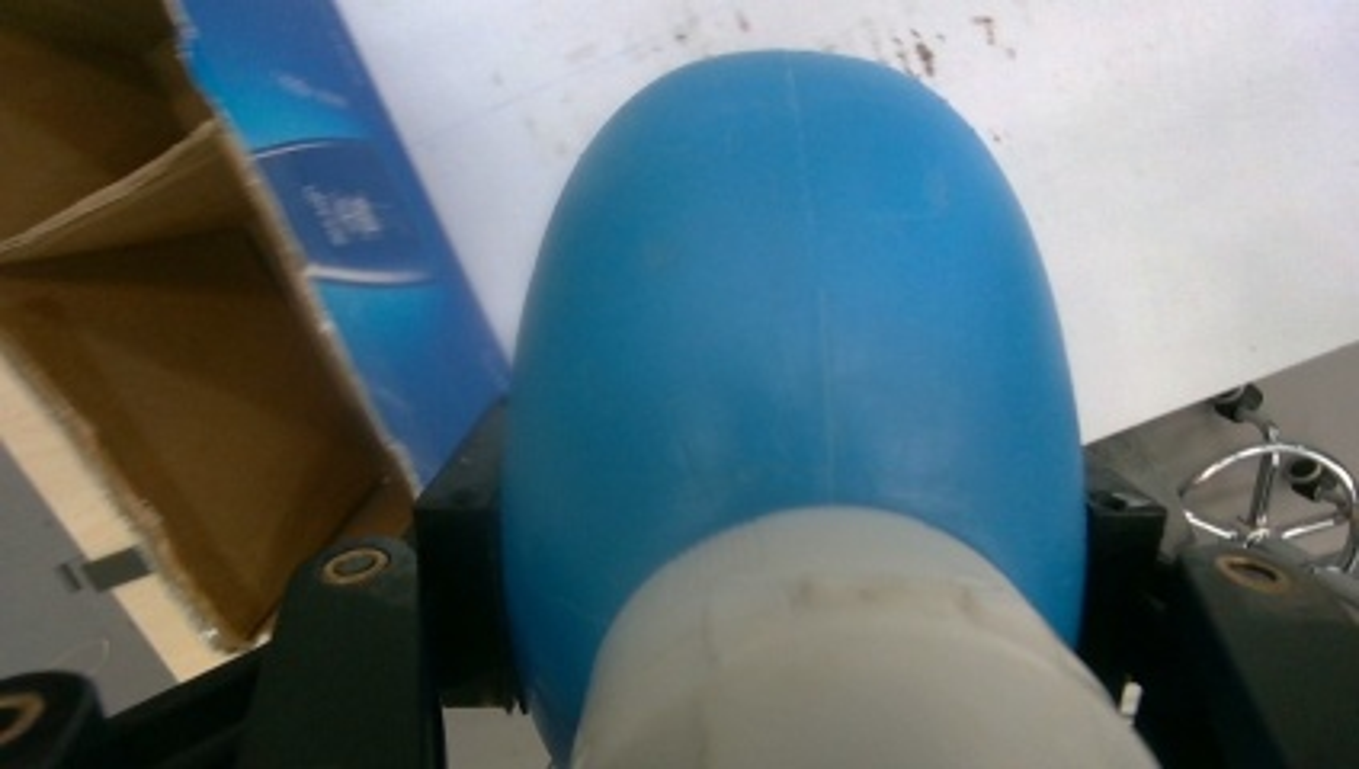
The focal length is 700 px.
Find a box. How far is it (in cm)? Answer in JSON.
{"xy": [219, 360], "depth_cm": 30.3}
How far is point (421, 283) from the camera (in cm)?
30.6
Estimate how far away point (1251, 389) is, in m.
1.055
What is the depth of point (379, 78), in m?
0.348
